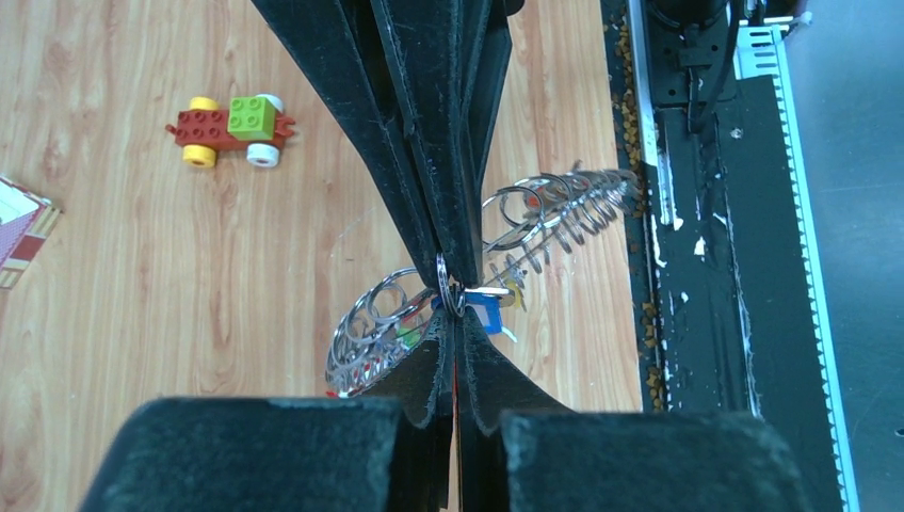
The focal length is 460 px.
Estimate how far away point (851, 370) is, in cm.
35.5
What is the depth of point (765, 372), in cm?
36.0
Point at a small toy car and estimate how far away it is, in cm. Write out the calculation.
Position in the image: (249, 127)
Opposite edges: (167, 130), (292, 130)
Size in the image = 292 − 167 = 125 px
Real size ≈ 11.7 cm
Depth = focal length × real size ÷ size in the image = 460 × 11.7 ÷ 125 = 43.1 cm
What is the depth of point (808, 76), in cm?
40.1
